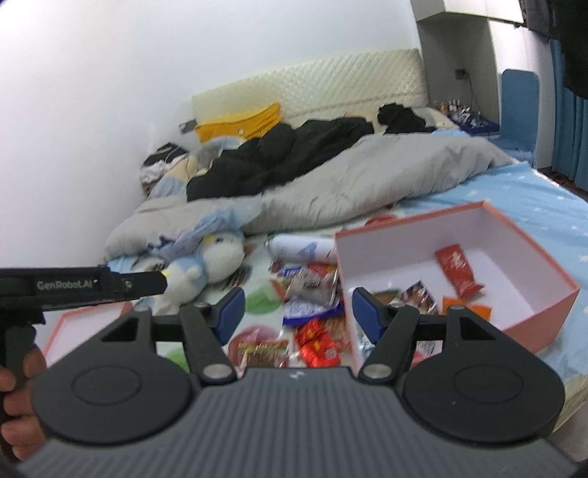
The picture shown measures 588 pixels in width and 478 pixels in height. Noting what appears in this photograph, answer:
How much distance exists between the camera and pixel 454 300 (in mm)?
397

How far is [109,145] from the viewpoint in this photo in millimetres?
1490

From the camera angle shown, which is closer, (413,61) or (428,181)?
(428,181)

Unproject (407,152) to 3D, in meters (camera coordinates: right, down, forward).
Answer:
(0.365, -0.252, 0.841)

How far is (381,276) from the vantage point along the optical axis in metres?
0.550

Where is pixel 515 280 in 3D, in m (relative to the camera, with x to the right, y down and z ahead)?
(0.415, 0.102, 0.395)

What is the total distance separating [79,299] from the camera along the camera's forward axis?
0.108 m

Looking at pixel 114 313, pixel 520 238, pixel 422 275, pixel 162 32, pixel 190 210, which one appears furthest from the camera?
pixel 162 32

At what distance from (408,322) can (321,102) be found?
80.58 inches

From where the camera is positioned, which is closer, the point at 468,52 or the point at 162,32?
the point at 468,52

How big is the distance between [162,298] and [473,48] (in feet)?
7.910

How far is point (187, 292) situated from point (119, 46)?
2.249 metres

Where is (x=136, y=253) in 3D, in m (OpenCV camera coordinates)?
(-0.606, 0.099, 0.891)

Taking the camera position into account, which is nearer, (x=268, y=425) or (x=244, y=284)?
(x=268, y=425)

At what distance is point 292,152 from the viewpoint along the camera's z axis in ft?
3.345

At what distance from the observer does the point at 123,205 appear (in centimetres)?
161.3

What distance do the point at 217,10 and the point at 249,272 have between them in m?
2.126

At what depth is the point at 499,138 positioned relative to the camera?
4.864ft

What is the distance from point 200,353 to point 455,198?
2.735 ft

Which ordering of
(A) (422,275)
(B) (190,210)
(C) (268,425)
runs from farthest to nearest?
1. (B) (190,210)
2. (A) (422,275)
3. (C) (268,425)

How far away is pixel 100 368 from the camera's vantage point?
4.7 centimetres

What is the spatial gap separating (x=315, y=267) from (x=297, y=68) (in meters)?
1.723

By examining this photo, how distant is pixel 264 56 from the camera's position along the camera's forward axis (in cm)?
179.7
